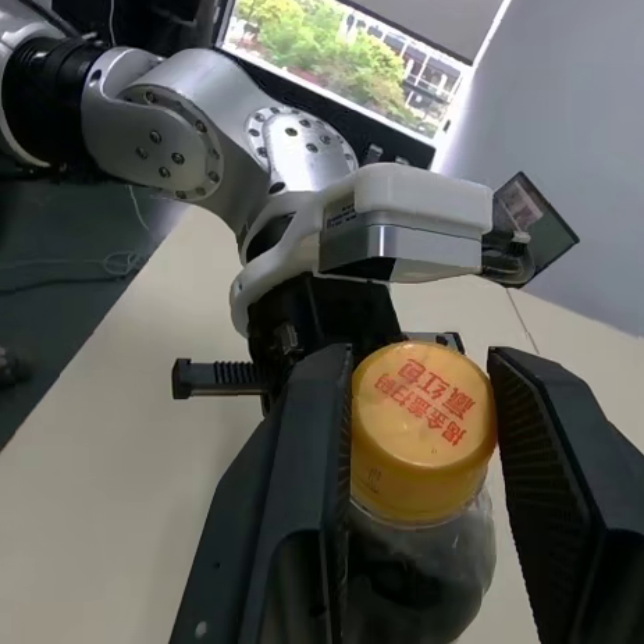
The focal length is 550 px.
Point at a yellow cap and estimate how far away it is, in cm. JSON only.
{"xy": [422, 399], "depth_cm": 9.4}
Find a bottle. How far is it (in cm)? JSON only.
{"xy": [401, 480], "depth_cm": 8.7}
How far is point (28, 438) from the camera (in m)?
0.27
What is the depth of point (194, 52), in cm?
25.2
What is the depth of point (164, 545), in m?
0.25
